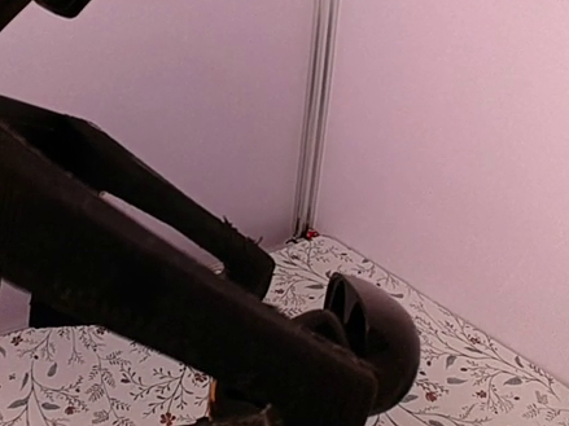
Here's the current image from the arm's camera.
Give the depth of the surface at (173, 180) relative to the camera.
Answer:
The distance between the lens and the surface at (173, 180) is 69.0 cm.
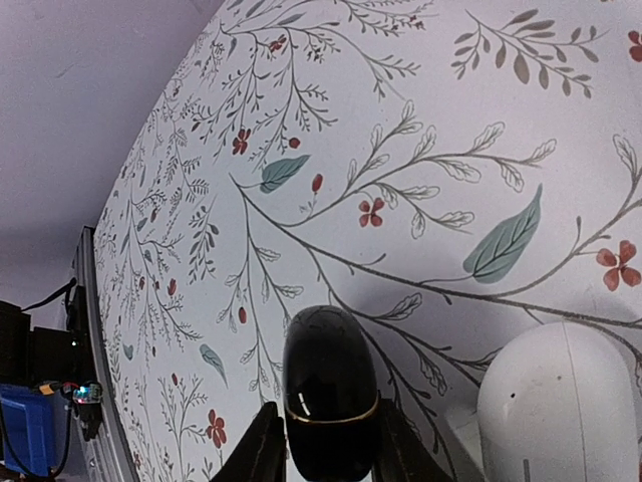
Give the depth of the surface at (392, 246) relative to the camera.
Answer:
The distance between the lens and the surface at (392, 246) is 11.7 cm.
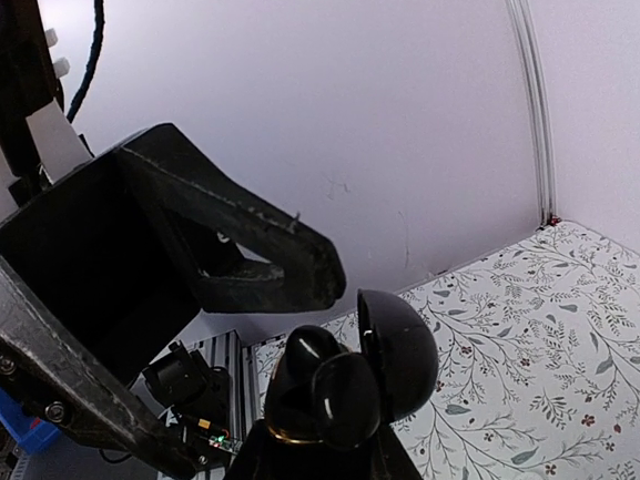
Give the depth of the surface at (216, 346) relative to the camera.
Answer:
The distance between the lens and the surface at (216, 346) is 69.7 cm.
